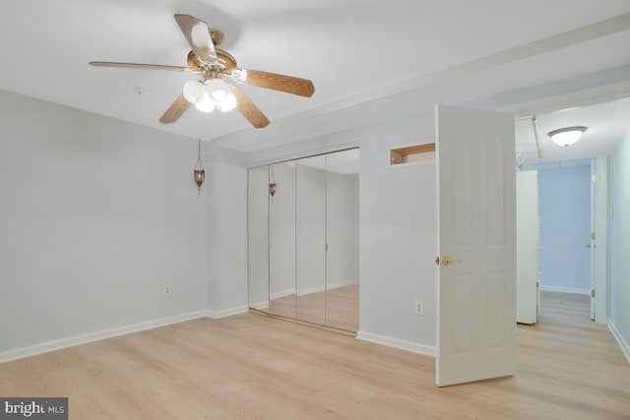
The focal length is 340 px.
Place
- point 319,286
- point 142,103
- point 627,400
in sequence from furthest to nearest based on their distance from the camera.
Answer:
point 319,286 > point 142,103 > point 627,400

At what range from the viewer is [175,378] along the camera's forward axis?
8.75 ft

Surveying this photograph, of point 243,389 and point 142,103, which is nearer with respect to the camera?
point 243,389

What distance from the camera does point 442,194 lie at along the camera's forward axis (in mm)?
2520

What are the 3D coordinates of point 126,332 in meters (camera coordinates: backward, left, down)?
(-3.75, 2.11, 1.38)

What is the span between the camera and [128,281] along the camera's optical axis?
3.83m

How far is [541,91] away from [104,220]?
4324 millimetres

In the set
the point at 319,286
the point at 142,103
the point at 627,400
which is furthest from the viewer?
the point at 319,286

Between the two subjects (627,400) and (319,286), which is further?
(319,286)

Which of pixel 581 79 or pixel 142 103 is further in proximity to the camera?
pixel 142 103

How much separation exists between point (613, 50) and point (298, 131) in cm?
273

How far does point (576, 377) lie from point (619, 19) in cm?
254

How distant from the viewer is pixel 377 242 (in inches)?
138

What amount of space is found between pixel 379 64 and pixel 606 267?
4.02 meters

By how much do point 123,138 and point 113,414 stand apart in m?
2.85

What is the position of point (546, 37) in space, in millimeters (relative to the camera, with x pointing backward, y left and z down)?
(-2119, -1463, -1087)

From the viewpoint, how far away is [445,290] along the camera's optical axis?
2494 millimetres

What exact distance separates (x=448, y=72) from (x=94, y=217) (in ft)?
12.1

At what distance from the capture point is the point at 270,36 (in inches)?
86.0

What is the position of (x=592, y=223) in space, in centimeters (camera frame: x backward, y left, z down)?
(-443, -365, 18)

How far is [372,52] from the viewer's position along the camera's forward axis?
93.2 inches

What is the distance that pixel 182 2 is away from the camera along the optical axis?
183 centimetres

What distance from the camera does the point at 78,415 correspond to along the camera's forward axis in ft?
7.03
